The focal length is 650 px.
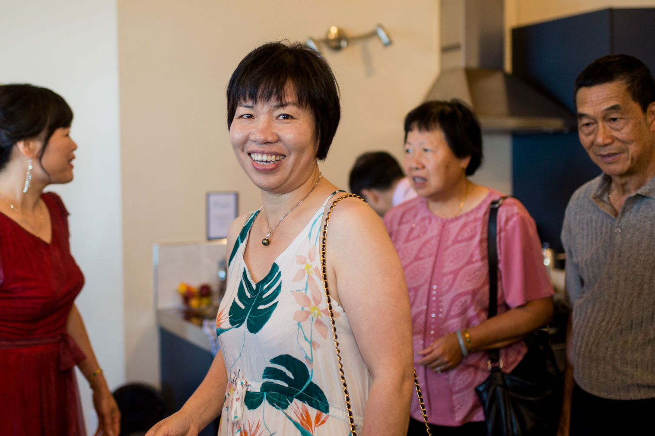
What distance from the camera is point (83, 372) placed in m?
2.02

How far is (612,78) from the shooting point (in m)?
1.73

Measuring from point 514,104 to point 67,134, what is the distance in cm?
233

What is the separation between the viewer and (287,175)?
1197 millimetres

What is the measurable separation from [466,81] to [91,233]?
2.06 metres

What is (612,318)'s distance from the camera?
5.82 feet

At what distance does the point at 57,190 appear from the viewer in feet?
9.74

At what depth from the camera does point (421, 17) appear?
11.9ft

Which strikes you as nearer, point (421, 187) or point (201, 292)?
point (421, 187)

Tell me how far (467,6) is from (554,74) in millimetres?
600

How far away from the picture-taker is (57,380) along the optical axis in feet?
6.05

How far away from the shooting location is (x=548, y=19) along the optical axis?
13.1 ft

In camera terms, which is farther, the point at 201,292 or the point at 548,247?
the point at 548,247

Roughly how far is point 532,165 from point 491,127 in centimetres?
63

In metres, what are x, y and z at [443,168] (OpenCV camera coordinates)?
(0.34, -0.15, 1.93)

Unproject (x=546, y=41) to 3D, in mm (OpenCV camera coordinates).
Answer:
(1198, -972, 3609)

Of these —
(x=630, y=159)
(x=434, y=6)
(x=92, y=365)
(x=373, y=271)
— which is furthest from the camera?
(x=434, y=6)

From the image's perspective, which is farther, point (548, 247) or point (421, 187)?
point (548, 247)

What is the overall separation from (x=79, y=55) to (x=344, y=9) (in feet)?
4.52

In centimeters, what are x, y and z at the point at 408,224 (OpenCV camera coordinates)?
(25, 2, 206)

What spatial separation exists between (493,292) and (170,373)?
167 centimetres

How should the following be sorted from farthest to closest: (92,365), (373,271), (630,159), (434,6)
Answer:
(434,6) > (92,365) > (630,159) > (373,271)

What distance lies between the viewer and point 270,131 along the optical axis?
3.82 ft
